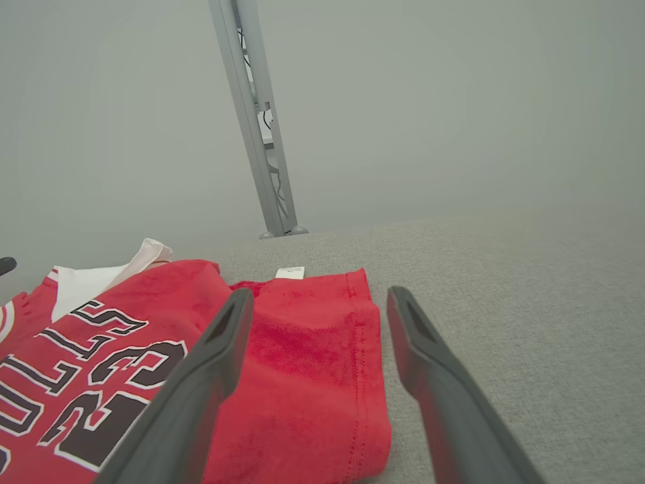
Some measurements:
> In terms of depth, which comes first from the camera: the point at x=525, y=185 or the point at x=114, y=32?
The point at x=114, y=32.
> In the actual world, the point at x=627, y=199 is how far from the point at x=525, y=195, in inches? No need to be exact. Say it as you would aloud.
Nine inches.
> How far does the point at x=1, y=328 lie from the point of view of this shot, in inches? No need to be exact. Say it as you would aloud.
Eleven inches.
> Compute the norm of the vector from the point at x=114, y=32 to the point at x=643, y=130. [inches] No need to be exact. Say it as you would aloud.
Thirty-nine inches.
> The point at x=234, y=175 from the point at x=525, y=185, distance, in inches? No need to be exact. Say it as you would aloud.
Twenty-four inches.
> Depth reading at the point at x=643, y=130, in inches? No need to be exact. Say it as you would aloud.
Twenty-five inches.
> Let me know the depth of the point at x=627, y=199. [inches] No need to be exact. Say it as you would aloud.
Twenty-eight inches.
